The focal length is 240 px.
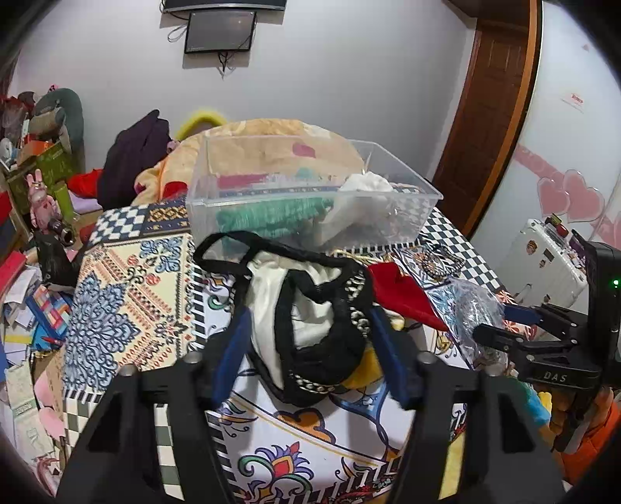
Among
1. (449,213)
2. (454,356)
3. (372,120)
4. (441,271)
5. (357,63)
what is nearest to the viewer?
(454,356)

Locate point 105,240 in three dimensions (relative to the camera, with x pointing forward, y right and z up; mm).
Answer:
(209, -249, 12)

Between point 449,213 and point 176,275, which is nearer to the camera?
point 176,275

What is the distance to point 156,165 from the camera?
620mm

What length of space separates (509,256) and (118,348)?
1.128 meters

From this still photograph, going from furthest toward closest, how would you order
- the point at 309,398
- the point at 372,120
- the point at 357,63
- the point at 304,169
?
the point at 372,120 → the point at 357,63 → the point at 304,169 → the point at 309,398

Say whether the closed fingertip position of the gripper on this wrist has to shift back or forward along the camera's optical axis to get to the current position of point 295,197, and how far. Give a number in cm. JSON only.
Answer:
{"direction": "forward", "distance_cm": 5.2}

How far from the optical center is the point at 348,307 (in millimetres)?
111

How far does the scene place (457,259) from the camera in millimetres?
278

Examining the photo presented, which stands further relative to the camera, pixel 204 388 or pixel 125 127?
pixel 125 127

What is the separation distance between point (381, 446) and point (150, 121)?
110.4 centimetres

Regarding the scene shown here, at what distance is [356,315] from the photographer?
10.9 cm

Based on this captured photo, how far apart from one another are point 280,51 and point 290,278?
160.7 centimetres

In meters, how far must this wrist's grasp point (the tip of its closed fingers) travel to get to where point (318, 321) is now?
0.010

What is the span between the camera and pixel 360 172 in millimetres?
368

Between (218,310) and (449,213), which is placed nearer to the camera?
(218,310)

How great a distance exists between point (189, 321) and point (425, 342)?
20.1 cm

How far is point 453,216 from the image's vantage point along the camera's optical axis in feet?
6.562

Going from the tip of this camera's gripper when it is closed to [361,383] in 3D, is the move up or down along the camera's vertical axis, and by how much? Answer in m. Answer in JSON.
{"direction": "down", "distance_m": 0.049}

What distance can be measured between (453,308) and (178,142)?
3.243 feet

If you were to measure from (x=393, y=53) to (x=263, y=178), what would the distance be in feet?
6.020

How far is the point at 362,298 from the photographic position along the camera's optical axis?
0.116 metres

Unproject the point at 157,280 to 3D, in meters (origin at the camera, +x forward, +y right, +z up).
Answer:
(0.189, -0.144, -0.029)

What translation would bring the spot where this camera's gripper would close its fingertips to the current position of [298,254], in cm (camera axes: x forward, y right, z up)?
(4.2, -0.9, 3.1)

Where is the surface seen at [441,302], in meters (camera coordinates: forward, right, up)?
(0.221, 0.138, -0.055)

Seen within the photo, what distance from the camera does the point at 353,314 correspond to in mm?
109

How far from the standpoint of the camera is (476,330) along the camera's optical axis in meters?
0.166
